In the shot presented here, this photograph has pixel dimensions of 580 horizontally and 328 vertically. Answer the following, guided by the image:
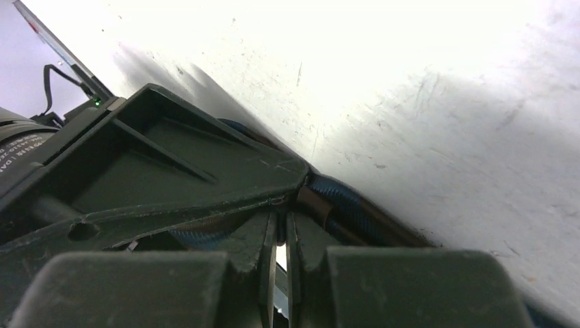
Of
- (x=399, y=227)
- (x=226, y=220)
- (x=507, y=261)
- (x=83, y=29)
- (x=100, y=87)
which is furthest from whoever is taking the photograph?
(x=100, y=87)

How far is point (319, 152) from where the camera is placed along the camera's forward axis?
0.108 metres

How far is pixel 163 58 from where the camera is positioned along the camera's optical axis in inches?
6.41

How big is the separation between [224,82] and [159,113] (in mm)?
35

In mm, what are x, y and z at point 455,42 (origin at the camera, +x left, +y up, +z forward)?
(-29, 21, 51)

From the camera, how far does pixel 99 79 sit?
16.63 inches

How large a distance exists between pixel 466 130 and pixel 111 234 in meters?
0.112

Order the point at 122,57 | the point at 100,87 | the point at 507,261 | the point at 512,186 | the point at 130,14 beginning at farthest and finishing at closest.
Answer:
the point at 100,87
the point at 122,57
the point at 130,14
the point at 512,186
the point at 507,261

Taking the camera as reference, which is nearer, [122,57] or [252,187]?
[252,187]

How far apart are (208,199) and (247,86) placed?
1.79 inches

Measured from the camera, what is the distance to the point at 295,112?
0.336 feet

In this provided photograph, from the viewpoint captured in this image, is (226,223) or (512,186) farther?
(226,223)

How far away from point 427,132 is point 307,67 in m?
0.036

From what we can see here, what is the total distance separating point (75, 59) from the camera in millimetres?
482

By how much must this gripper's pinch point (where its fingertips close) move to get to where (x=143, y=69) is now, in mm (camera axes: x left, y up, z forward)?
(98, 85, 58)

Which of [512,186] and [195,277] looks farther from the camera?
[512,186]

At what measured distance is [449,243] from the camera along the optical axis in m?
0.088

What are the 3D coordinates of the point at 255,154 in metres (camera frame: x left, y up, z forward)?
(0.013, 0.004, 0.124)

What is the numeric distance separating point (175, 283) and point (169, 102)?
0.111m

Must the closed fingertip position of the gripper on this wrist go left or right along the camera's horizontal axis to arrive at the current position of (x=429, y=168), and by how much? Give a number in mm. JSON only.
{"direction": "right", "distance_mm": 39}

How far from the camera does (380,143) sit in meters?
0.081

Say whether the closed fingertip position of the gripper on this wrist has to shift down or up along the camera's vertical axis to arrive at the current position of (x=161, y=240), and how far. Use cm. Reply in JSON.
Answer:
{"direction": "down", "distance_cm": 2.2}

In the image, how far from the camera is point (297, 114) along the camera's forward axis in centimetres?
10.2

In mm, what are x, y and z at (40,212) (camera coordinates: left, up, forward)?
(82, -16, 97)

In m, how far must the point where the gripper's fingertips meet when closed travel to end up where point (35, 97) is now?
0.802

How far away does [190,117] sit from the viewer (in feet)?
0.424

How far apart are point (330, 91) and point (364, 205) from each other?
43 mm
